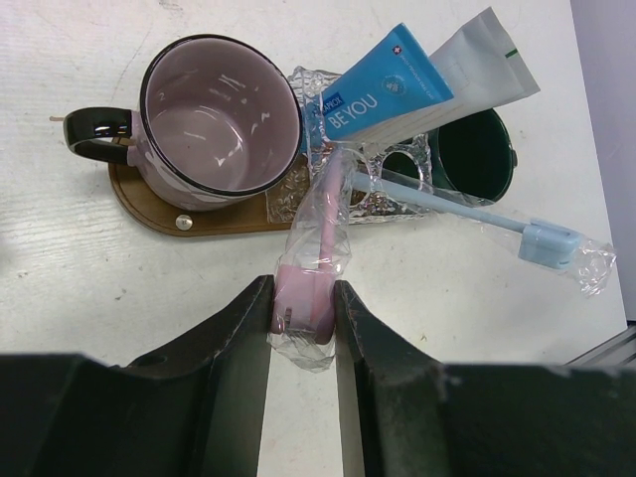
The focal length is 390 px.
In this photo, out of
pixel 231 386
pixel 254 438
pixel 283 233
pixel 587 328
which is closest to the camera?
pixel 231 386

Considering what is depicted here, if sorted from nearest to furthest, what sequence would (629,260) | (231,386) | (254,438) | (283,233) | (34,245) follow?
1. (231,386)
2. (254,438)
3. (34,245)
4. (283,233)
5. (629,260)

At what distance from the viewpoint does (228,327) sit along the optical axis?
0.308 feet

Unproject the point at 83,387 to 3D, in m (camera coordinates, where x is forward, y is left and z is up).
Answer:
(0.035, 0.021, -0.013)

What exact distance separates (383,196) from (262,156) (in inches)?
3.39

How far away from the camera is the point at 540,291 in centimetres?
51.3

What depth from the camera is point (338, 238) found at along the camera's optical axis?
0.16 meters

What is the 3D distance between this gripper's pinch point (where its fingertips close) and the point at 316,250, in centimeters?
1.5

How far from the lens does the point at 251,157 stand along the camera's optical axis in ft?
0.94

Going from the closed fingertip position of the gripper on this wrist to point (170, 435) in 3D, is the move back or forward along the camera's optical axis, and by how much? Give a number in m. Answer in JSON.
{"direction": "back", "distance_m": 0.095}

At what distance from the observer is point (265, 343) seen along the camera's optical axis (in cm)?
12.1

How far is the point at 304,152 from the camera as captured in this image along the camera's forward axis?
0.24 meters

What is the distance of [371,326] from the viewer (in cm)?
9.5

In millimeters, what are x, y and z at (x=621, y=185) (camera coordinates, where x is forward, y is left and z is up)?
(614, -486, 92)

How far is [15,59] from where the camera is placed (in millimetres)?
261

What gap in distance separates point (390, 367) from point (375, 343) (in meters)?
0.01

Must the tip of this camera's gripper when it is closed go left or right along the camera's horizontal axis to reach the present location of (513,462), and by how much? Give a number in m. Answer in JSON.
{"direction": "right", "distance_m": 0.020}

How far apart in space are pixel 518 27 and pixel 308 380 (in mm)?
545

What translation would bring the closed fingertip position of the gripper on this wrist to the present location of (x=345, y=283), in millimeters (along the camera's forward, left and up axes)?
(-15, -15, 3)

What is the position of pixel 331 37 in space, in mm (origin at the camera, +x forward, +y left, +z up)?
(385, -15, 204)

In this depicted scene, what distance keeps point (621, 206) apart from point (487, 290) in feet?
1.12

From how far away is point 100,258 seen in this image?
0.907 feet

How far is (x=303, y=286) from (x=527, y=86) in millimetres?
160

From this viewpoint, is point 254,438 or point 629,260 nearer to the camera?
point 254,438

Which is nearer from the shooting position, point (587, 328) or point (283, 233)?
point (283, 233)

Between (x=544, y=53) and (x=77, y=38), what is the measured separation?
59.1cm

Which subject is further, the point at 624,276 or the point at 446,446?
the point at 624,276
